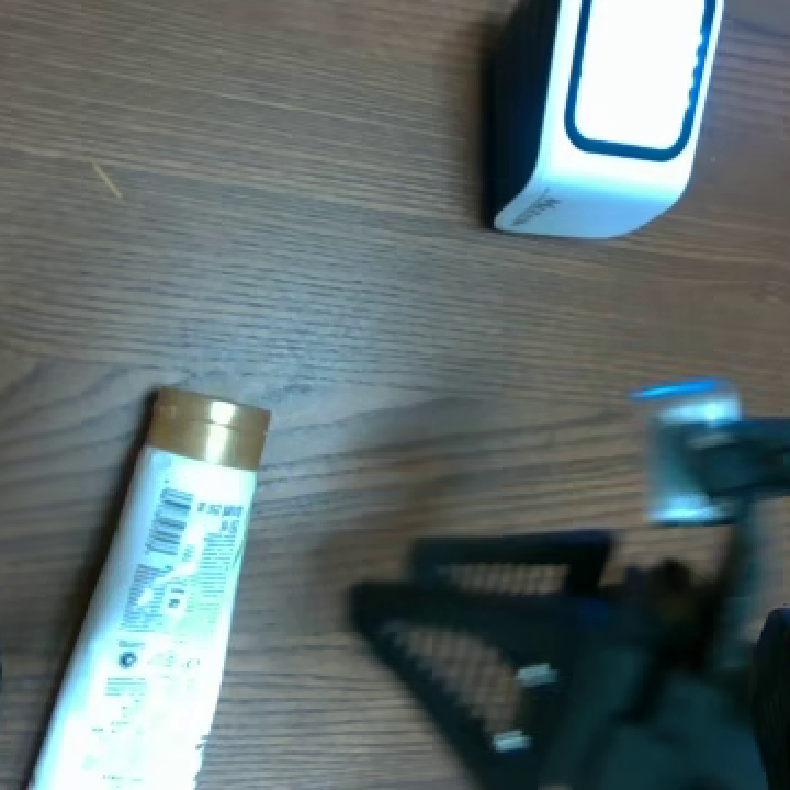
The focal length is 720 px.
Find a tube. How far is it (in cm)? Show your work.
Pixel: (139, 690)
Opposite edges: (96, 583), (228, 624)
Size in pixels = sqrt((228 - 96)**2 + (624 - 583)**2) = 138 px
True size ~ 5.6 cm
Distance from the camera = focal length * true size / size in pixels = 720 * 5.6 / 138 = 29.2 cm
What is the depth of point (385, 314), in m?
0.362
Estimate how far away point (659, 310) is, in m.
0.422
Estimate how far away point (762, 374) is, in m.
0.447
